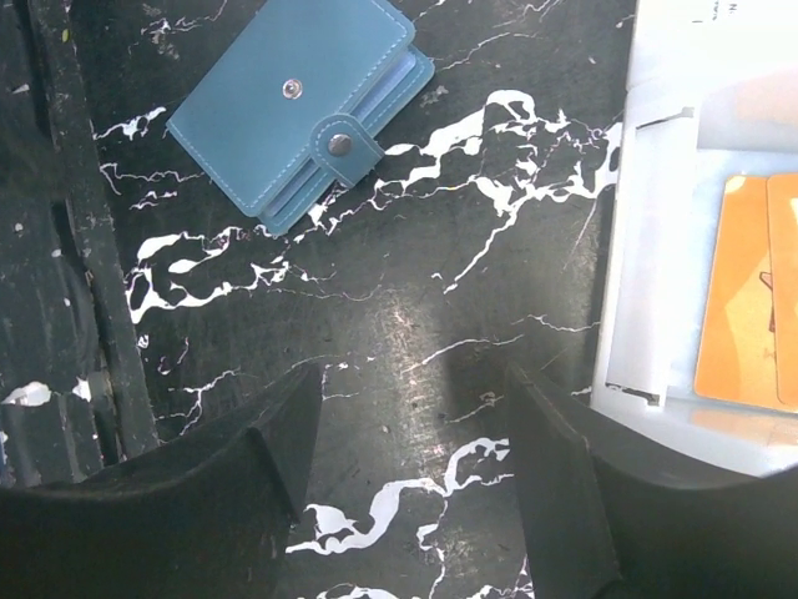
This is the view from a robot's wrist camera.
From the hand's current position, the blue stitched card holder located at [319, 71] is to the left.
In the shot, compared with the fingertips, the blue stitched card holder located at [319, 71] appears higher.
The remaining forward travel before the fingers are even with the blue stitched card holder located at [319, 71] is 138 millimeters.
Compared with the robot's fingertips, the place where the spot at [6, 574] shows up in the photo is lower.
